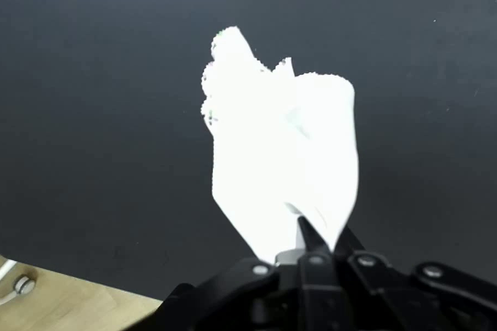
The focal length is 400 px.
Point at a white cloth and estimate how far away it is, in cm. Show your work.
Pixel: (279, 114)
Opposite edges: (213, 147), (355, 139)
Apparent span = √((355 - 213)² + (147 - 139)²) = 142 px
Actual span ≈ 6.2 cm
Distance from the camera = focal length × actual span / apparent span = 400 × 6.2 / 142 = 17.5 cm
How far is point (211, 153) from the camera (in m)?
0.489
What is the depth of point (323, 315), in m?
0.094
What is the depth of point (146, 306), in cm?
148.0
